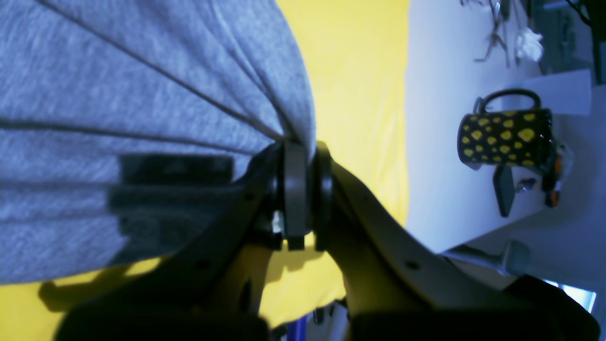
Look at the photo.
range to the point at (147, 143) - 5in.
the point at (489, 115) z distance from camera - 15in.
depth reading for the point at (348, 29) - 9in.
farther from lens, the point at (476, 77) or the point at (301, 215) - The point at (476, 77).
